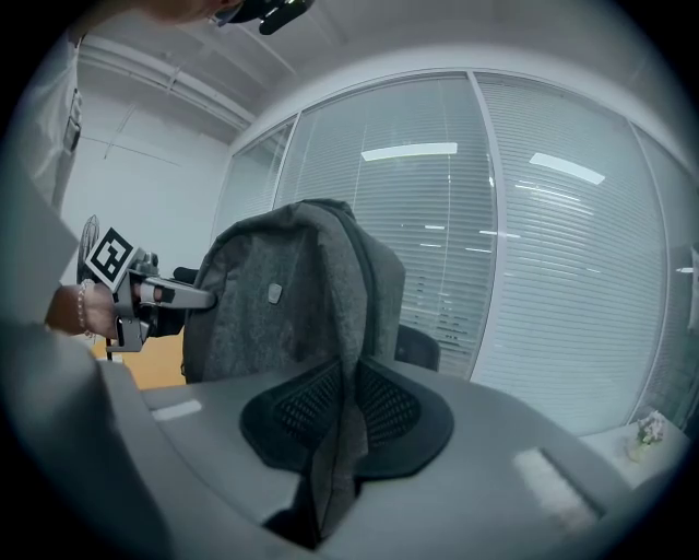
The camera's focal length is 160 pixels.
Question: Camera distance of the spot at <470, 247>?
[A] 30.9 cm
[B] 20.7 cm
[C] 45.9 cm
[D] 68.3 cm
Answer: [C]

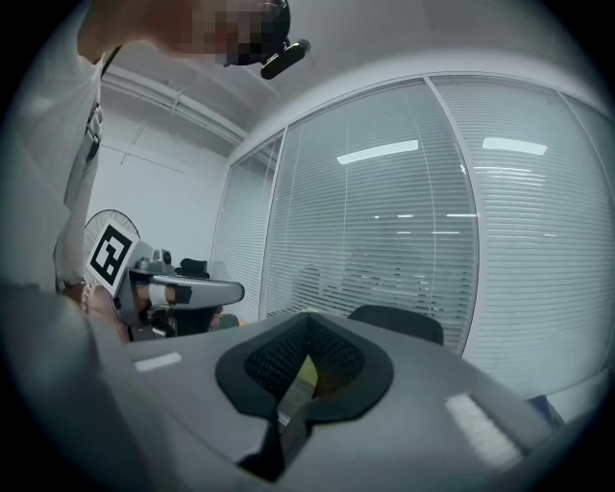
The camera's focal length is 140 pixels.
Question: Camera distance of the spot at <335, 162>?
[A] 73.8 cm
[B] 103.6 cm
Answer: [A]

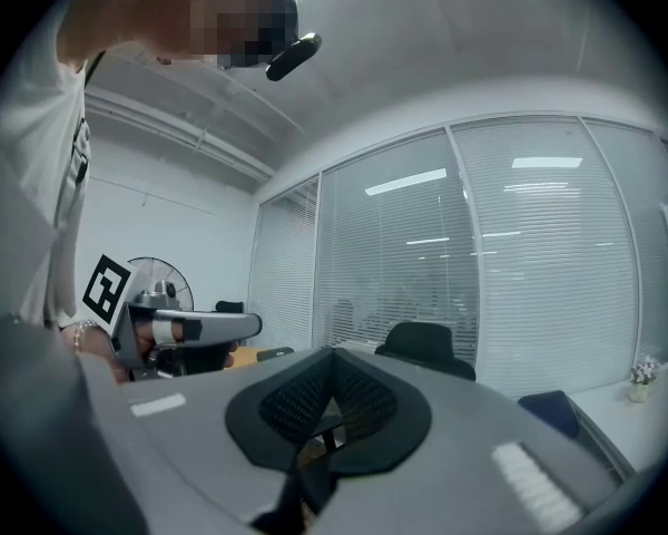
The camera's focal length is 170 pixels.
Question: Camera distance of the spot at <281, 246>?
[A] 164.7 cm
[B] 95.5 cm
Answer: [A]

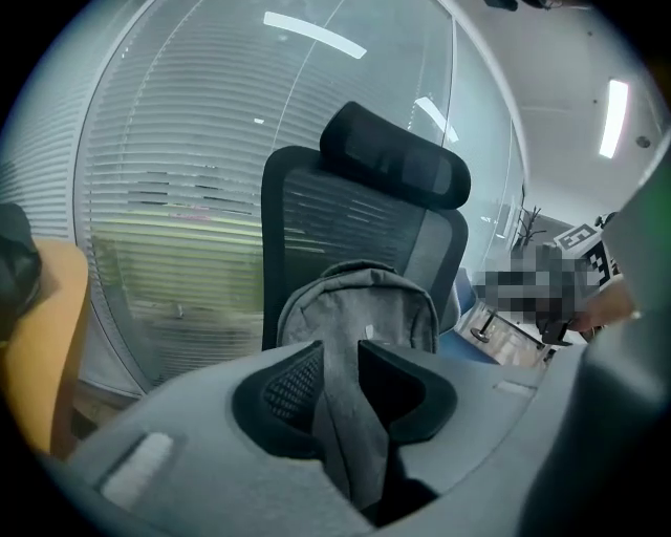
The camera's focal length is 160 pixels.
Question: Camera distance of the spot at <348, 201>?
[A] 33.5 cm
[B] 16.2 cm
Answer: [A]

